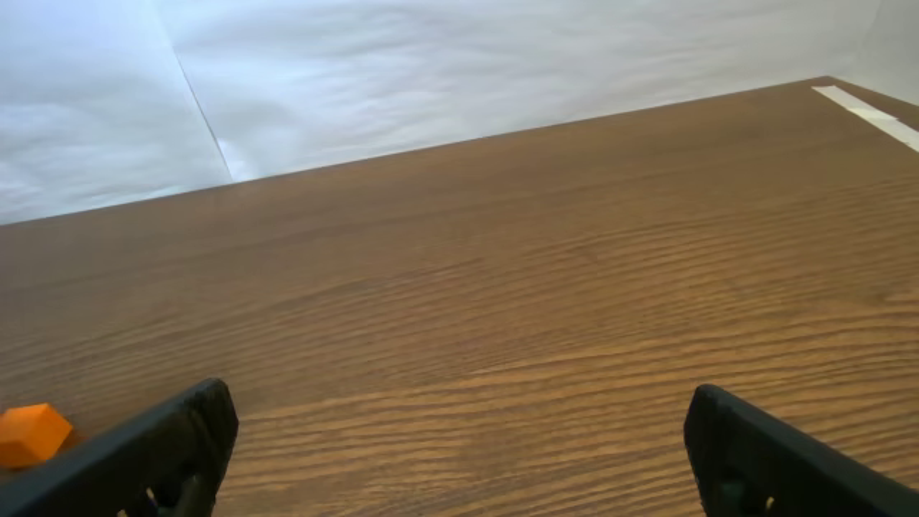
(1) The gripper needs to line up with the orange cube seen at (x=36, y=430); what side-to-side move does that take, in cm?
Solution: left 26.7 centimetres
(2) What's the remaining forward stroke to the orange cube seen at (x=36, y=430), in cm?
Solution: 13.1 centimetres
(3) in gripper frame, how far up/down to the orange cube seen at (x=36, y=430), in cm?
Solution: down 15.8 centimetres
